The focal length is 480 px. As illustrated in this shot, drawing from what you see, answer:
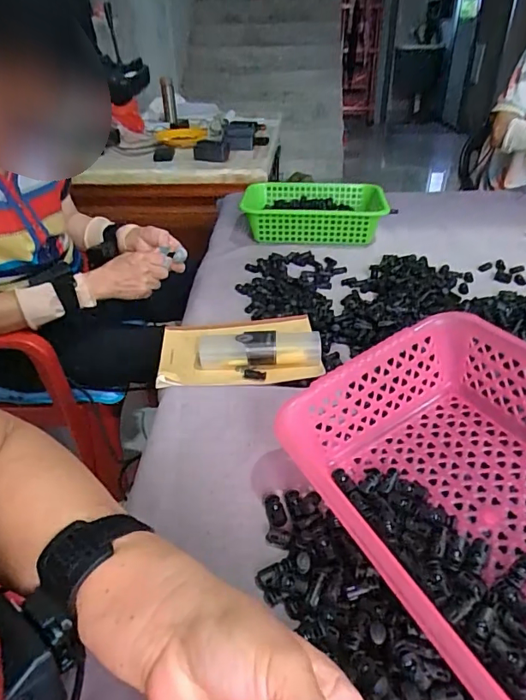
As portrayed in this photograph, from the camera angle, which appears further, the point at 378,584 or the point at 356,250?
the point at 356,250

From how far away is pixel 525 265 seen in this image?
87.8 centimetres

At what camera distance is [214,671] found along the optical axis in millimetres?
202

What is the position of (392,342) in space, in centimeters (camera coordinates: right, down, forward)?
(12.2, -0.7, 44.7)

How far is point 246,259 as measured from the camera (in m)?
0.933

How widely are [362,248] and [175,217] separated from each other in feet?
3.682

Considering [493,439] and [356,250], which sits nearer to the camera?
[493,439]

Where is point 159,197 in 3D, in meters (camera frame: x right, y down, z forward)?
(-0.395, -0.586, 1.822)

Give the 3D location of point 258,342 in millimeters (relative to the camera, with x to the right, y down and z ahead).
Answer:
(-6, -9, 612)

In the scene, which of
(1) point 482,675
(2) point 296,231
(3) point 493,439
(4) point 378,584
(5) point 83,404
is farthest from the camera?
(2) point 296,231

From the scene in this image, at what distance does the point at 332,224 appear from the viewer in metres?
0.965

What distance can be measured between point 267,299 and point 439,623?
0.574 meters

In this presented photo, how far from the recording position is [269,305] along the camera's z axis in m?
0.759

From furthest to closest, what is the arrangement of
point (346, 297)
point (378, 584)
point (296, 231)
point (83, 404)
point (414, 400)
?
point (296, 231) > point (83, 404) > point (346, 297) > point (414, 400) > point (378, 584)

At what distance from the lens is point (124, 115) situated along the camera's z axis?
2.561m

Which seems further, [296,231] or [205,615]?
[296,231]

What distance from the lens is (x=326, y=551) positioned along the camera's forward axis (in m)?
0.369

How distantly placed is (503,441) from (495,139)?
1.073 metres

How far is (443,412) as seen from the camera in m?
0.466

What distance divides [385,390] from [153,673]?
0.312m

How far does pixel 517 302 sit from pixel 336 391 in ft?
1.034

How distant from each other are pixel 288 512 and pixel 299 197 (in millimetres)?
857

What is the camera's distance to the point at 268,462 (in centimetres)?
47.0
